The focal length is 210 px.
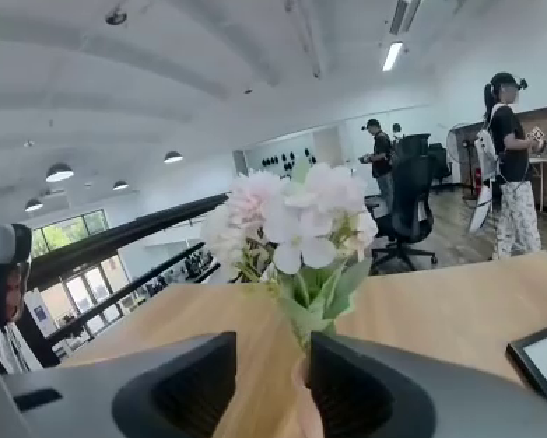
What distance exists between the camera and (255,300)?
1.679ft

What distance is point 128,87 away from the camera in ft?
11.05

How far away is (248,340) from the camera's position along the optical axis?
367 millimetres

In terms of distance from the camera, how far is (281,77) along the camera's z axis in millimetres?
4825

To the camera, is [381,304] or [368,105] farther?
[368,105]

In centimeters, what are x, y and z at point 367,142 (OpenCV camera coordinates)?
(233.6, -194.9, 490.3)

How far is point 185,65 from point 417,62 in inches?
203.12

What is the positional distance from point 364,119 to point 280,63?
2.39 meters

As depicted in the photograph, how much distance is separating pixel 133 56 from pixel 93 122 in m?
2.43

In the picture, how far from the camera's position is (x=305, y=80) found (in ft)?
15.77

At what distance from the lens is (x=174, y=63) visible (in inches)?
129.77

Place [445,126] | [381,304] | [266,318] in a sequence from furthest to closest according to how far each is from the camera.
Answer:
[445,126], [266,318], [381,304]

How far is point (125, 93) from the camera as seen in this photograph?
3492 mm

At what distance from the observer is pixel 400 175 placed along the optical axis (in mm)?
1374

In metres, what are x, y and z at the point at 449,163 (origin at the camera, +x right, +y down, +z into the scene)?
(4.241, -1.412, 4.162)

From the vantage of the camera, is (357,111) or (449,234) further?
(357,111)

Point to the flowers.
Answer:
(295, 221)

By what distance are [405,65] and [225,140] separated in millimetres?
5045
